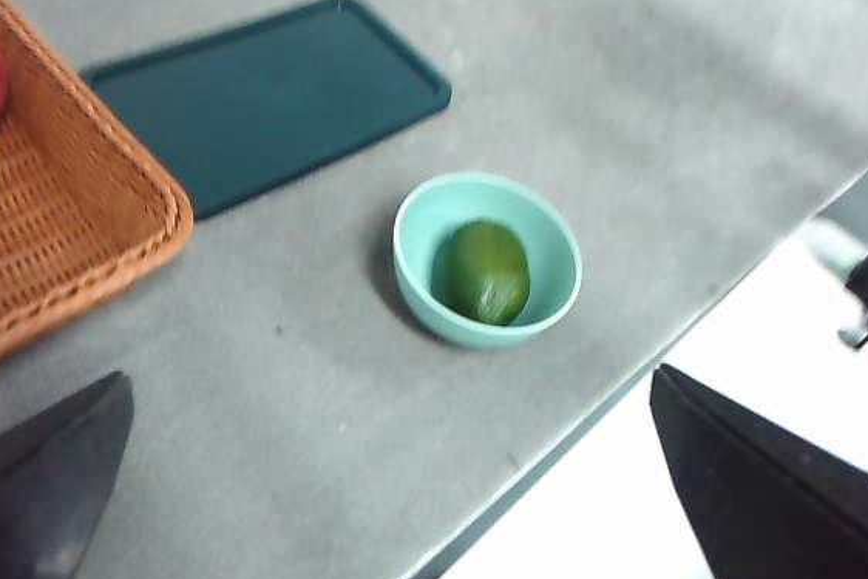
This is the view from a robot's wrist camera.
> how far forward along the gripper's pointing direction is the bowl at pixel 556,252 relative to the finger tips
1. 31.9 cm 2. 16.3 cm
1
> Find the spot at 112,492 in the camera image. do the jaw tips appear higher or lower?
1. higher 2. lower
1
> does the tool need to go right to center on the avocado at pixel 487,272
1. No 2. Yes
2
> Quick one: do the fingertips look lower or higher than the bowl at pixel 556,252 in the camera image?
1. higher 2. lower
2
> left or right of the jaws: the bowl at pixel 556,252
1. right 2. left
1
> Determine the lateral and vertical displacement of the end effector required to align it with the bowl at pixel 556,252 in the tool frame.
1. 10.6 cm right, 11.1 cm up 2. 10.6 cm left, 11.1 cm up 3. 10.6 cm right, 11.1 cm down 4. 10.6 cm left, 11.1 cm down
3
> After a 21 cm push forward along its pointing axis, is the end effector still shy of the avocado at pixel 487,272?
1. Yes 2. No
1
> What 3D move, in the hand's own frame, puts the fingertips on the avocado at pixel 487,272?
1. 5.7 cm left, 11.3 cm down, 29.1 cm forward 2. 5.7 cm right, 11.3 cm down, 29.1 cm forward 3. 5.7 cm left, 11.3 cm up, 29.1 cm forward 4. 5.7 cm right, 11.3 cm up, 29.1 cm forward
2
